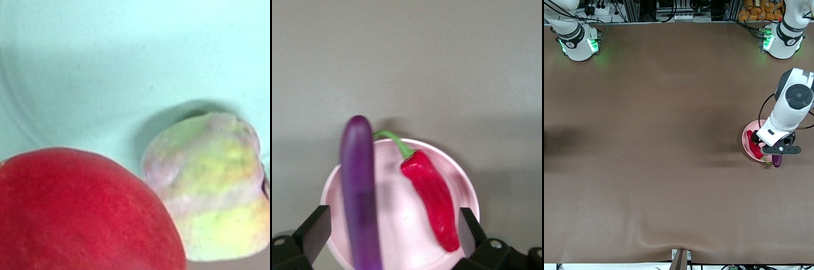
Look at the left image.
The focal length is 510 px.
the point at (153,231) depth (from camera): 12.7 centimeters
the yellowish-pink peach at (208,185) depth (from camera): 24.2 centimeters
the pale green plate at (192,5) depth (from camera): 24.9 centimeters
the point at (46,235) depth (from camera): 11.3 centimeters
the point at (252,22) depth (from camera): 25.8 centimeters
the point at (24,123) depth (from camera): 27.2 centimeters
